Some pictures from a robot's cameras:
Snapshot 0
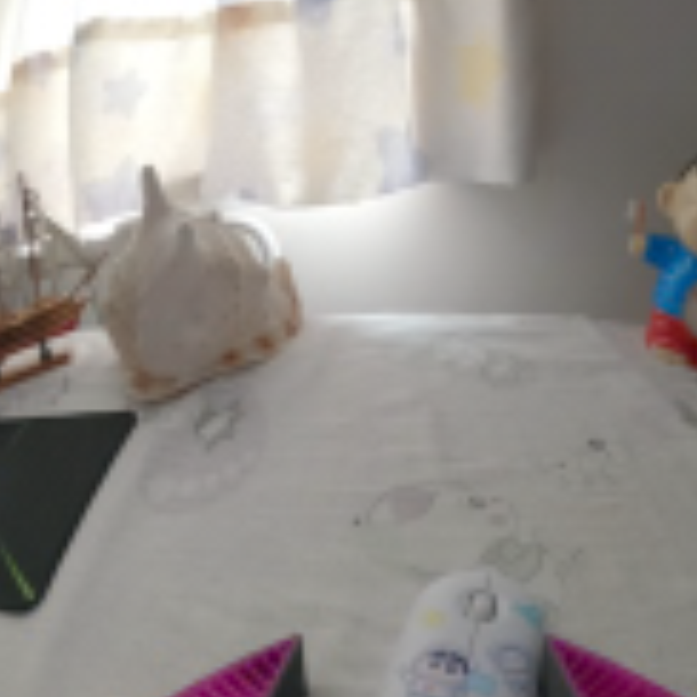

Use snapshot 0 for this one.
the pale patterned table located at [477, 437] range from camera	32.9cm
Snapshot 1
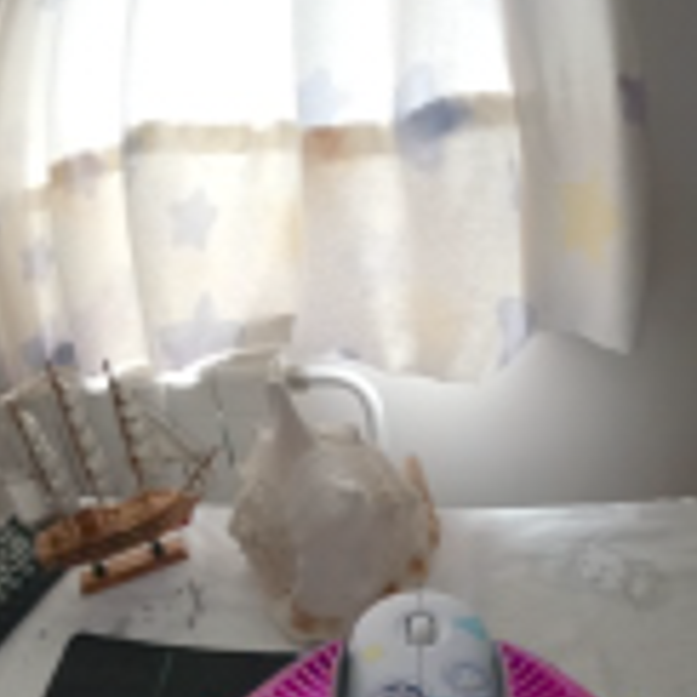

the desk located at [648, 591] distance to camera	35.4cm
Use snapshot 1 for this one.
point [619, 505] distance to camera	47.6cm
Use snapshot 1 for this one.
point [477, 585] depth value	40.4cm
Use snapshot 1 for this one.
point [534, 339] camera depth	68.6cm
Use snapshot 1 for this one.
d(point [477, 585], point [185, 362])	49.9cm
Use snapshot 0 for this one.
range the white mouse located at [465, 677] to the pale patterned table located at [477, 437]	19.6cm
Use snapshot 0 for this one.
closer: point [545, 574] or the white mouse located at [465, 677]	The white mouse located at [465, 677]
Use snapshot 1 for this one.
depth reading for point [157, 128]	59.4cm
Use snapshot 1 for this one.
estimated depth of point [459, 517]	50.2cm
